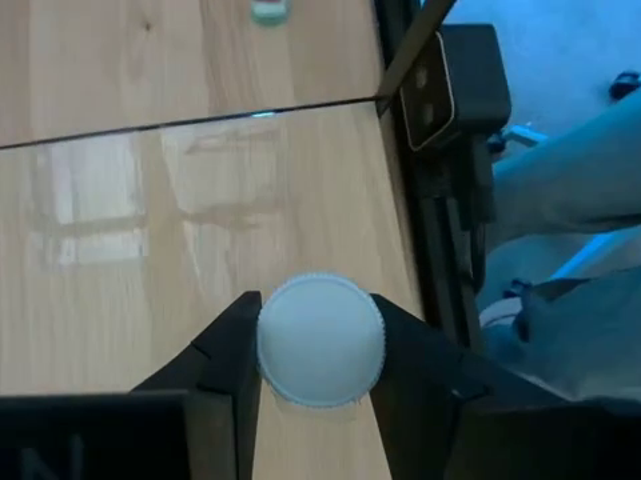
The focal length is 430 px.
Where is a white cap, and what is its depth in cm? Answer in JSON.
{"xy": [321, 326], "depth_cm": 8.8}
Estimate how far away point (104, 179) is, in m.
0.179
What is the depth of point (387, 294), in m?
0.174
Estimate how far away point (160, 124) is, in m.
0.234
